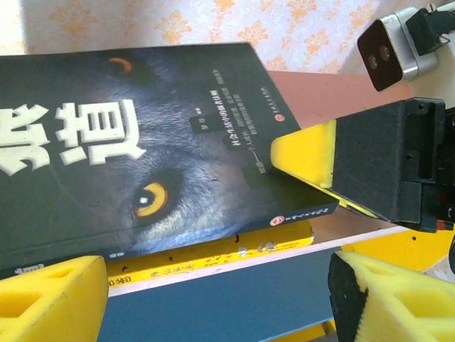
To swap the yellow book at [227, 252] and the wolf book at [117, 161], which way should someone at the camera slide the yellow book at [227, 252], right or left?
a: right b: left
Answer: b
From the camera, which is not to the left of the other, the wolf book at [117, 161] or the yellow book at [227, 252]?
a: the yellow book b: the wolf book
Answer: a
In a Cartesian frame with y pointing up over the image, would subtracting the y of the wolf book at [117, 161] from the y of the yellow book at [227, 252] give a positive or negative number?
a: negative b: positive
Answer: a
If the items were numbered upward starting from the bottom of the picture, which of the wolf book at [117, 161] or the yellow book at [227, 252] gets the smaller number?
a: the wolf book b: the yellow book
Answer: b
